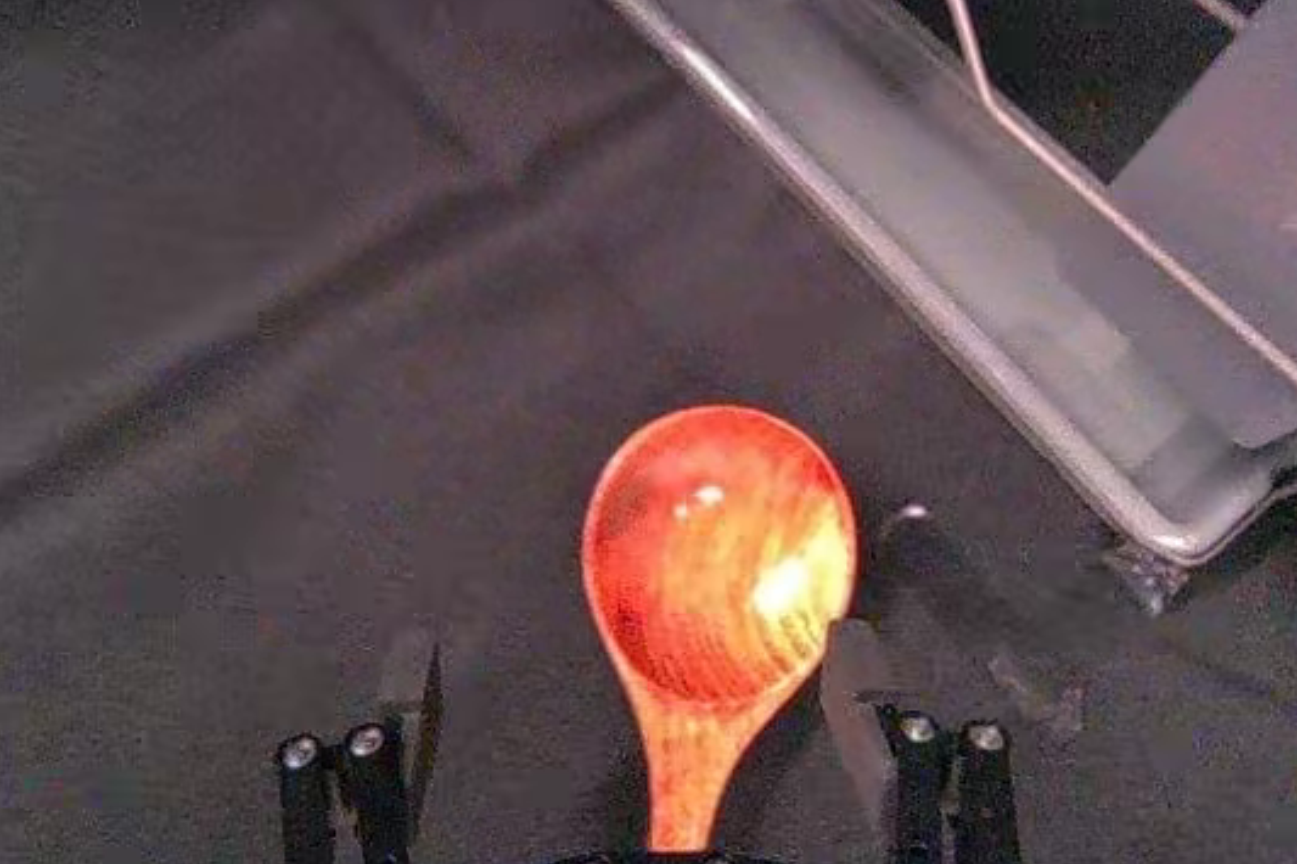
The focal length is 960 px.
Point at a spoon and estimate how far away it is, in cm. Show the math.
Location: (719, 546)
Opposite edges: (608, 650), (851, 590)
Apparent size = √((851 − 608)² + (650 − 590)²) = 250 px
Real size ≈ 5.5 cm
Depth = focal length × real size ÷ apparent size = 960 × 5.5 ÷ 250 = 21.1 cm
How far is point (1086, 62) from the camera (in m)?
0.308
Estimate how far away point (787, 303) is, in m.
0.270
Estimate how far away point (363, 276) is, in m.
0.275
